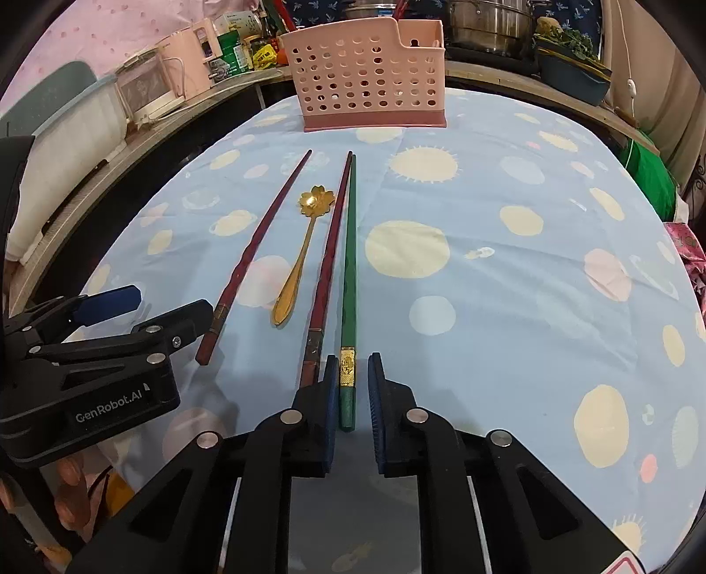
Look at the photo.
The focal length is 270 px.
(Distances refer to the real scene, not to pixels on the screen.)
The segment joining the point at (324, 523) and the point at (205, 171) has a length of 38.4 centimeters.
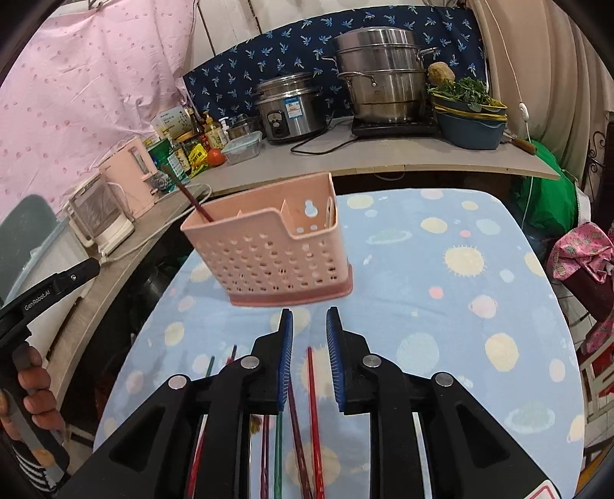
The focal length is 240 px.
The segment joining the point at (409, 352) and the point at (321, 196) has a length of 20.3 centimeters.
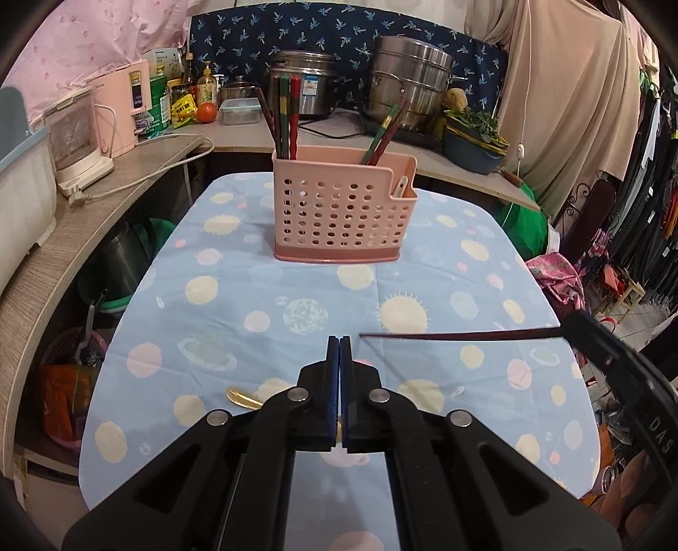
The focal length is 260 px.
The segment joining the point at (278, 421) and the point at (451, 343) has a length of 28.0 centimeters.
